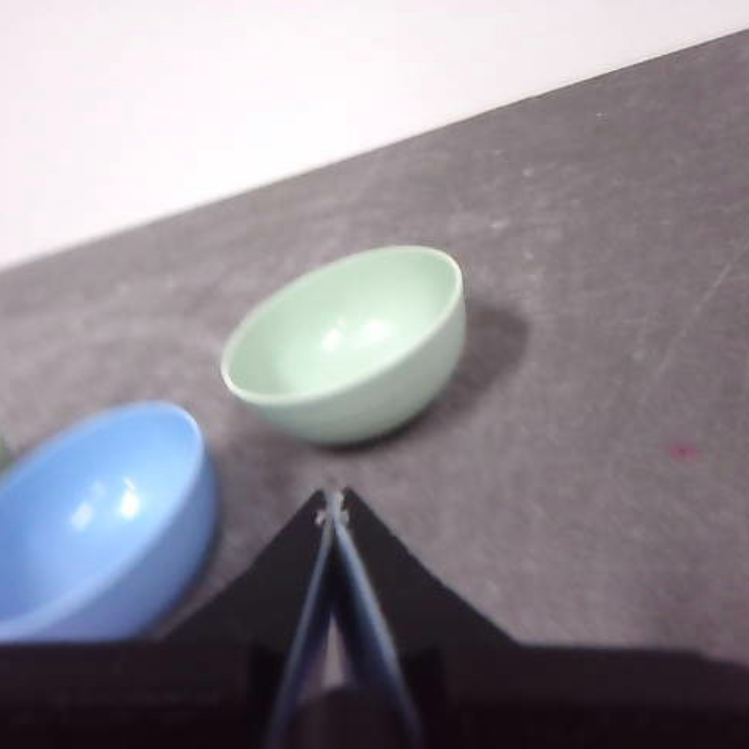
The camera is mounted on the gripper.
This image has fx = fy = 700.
Measured across, the green bowl @ (347, 351) comes to 12 cm.
From the green bowl @ (347, 351) to the blue bowl @ (83, 545) it is 19 cm.
